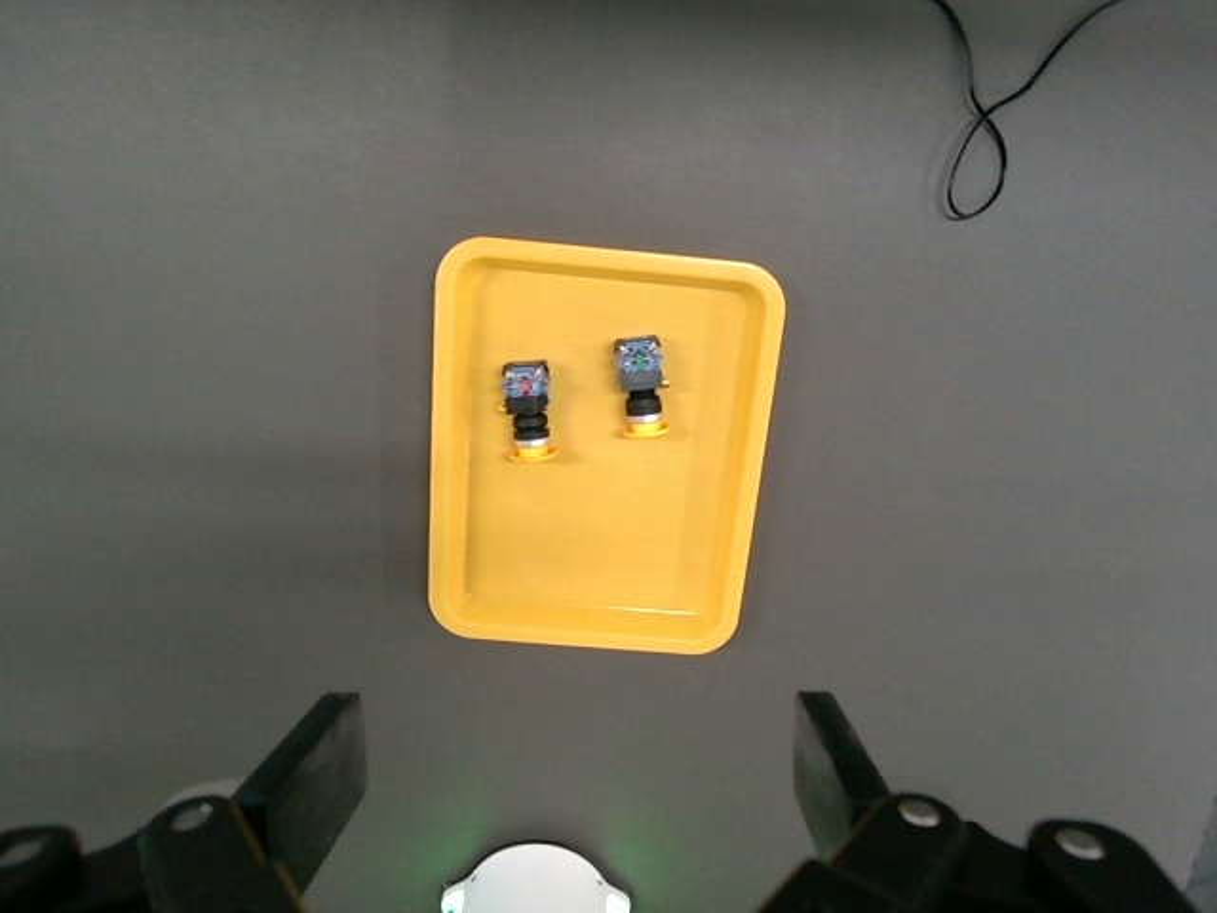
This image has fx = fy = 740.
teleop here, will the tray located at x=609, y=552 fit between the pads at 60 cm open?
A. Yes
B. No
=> A. Yes
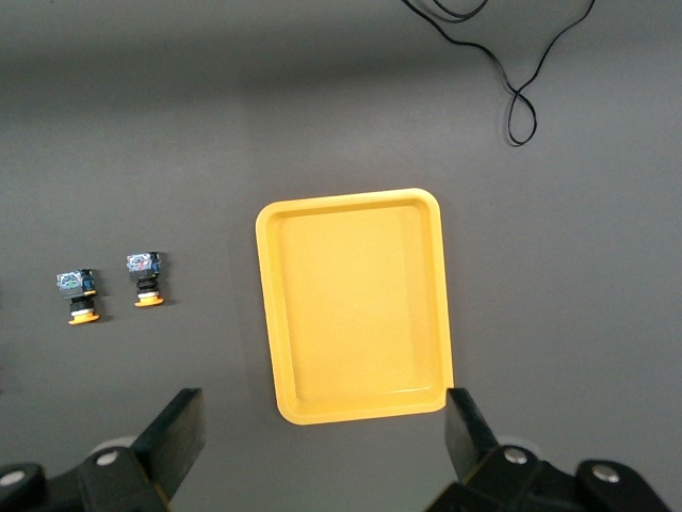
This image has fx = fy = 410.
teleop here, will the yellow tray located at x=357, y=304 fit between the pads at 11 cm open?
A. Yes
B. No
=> B. No
